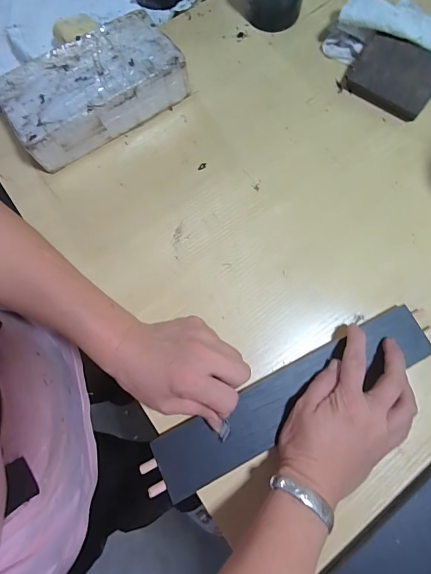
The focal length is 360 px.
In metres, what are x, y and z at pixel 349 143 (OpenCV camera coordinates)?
(0.169, -0.182, 0.429)

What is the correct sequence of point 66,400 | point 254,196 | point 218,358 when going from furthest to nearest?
point 254,196 > point 66,400 > point 218,358

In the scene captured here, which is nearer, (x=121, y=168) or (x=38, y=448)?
(x=38, y=448)

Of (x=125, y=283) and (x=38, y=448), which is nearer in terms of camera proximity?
(x=38, y=448)

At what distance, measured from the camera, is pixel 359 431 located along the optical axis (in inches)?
12.43

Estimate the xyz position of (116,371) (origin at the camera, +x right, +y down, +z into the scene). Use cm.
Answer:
(-8.4, 7.0, 31.9)

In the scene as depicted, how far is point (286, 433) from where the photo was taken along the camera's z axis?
330mm

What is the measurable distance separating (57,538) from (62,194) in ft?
1.179

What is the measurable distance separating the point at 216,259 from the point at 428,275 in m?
0.235

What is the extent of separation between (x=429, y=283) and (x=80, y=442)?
41.5 centimetres

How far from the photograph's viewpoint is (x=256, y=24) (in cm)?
46.9

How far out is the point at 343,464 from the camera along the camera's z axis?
0.312m

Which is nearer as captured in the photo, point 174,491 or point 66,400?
point 174,491

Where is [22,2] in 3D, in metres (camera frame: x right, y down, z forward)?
(-0.282, -0.416, 0.495)

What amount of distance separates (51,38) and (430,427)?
668 mm

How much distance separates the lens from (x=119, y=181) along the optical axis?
16.78 inches

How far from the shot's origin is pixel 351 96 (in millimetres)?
442

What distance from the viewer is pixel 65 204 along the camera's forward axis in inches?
16.69

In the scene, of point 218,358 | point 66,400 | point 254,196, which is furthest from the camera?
point 254,196

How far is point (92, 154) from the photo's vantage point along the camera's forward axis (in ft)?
1.428

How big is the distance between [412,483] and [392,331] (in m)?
0.137

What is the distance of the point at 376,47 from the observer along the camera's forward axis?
0.402m

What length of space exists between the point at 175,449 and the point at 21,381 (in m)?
0.152
